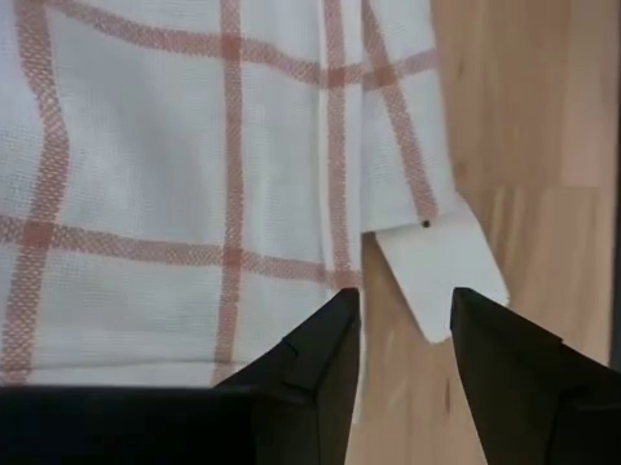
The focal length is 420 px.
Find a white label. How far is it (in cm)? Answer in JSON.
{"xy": [436, 264], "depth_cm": 16.1}
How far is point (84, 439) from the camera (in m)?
0.036
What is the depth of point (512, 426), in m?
0.070
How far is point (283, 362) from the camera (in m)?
0.066
